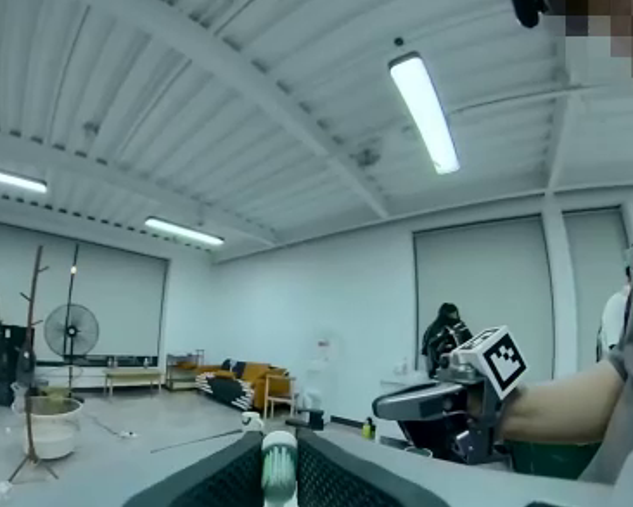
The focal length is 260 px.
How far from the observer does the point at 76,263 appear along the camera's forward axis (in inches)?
131.94

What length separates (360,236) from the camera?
3856 mm

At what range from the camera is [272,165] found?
2.723m

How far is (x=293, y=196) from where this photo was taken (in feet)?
11.042

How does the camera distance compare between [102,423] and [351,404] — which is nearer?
[102,423]

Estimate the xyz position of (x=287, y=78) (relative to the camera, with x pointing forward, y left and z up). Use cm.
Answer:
(174.1, 16.3, 124.6)

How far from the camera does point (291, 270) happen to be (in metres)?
4.320

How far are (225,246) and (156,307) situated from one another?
1862 millimetres

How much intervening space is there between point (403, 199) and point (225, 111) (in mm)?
2317

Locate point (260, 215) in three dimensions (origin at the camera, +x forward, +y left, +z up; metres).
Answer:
(3.859, 0.819, 0.580)

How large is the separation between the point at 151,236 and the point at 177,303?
1.438 meters

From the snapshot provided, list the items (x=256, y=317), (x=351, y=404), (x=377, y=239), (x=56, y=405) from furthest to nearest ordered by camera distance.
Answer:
(x=256, y=317), (x=377, y=239), (x=351, y=404), (x=56, y=405)

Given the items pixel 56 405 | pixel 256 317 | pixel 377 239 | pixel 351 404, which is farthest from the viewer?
pixel 256 317

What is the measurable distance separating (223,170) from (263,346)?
2.880 m

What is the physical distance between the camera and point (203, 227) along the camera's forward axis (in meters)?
4.187

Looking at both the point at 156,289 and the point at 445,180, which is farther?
the point at 156,289

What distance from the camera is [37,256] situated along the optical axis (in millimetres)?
1257

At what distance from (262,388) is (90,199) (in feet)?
12.142

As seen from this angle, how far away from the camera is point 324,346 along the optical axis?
133.67 inches

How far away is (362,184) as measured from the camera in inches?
109.82

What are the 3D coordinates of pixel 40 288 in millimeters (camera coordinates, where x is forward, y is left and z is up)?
(2770, 4317, -345)

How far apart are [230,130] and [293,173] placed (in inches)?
34.81

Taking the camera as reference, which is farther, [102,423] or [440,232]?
[440,232]
